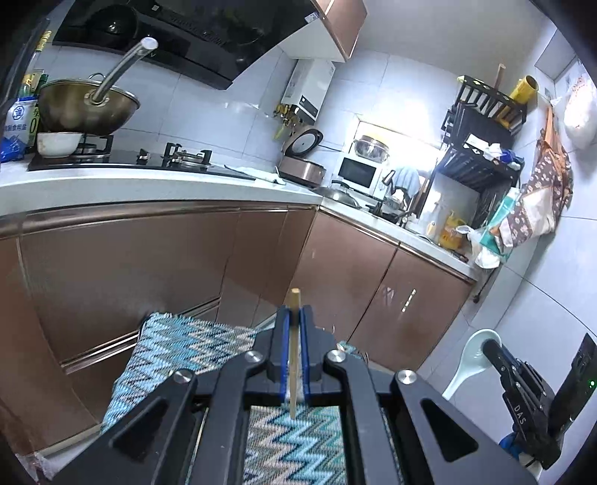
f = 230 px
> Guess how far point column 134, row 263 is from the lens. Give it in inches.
15.4
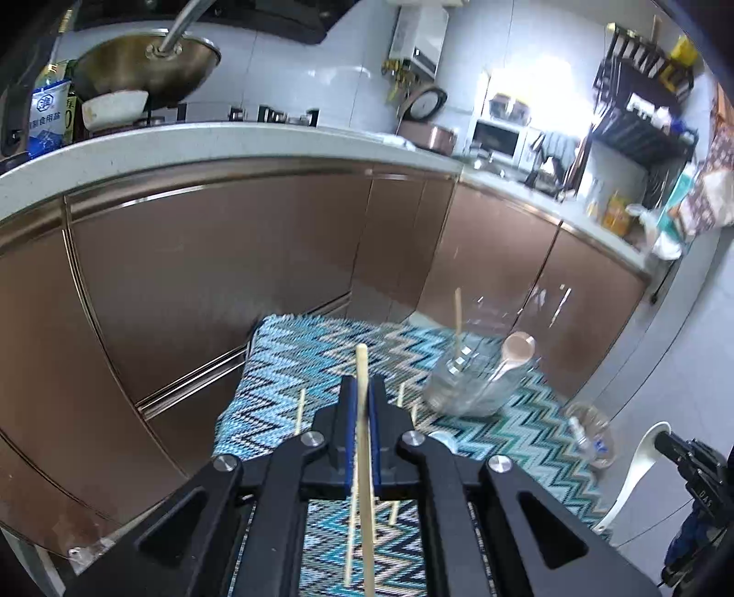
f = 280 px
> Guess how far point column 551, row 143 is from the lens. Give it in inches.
36.1
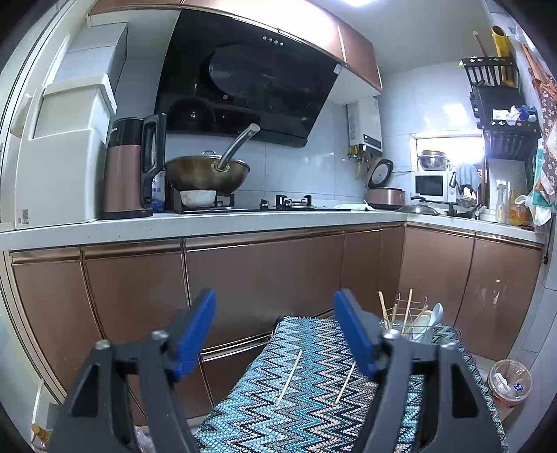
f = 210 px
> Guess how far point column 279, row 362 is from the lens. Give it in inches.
17.8
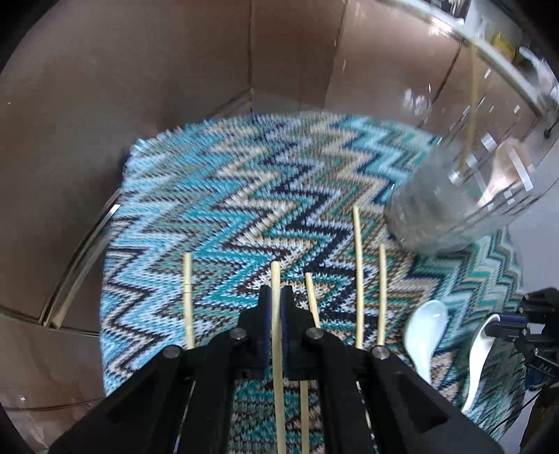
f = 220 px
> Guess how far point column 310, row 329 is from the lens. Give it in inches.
3.2
